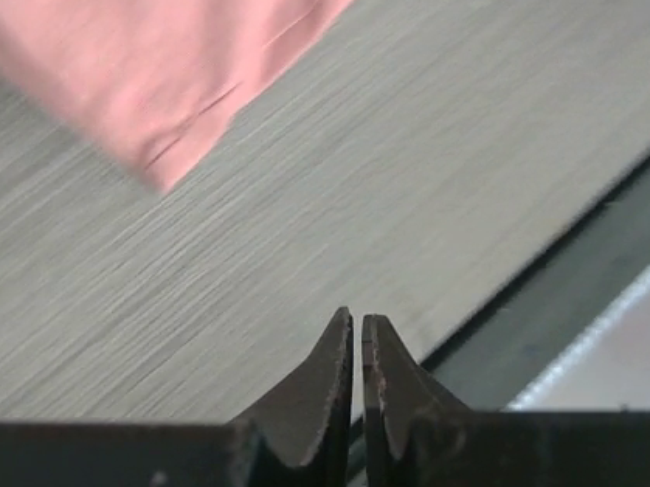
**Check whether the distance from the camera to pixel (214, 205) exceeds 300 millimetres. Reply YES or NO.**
NO

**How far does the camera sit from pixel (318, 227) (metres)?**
Its depth is about 0.270 metres.

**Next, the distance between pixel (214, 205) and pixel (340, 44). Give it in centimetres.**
That's roughly 7.8 centimetres.

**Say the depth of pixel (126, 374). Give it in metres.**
Looks like 0.251 metres.

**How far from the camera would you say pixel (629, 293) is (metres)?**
Roughly 0.472 metres.

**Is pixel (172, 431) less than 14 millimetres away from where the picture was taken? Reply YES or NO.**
NO

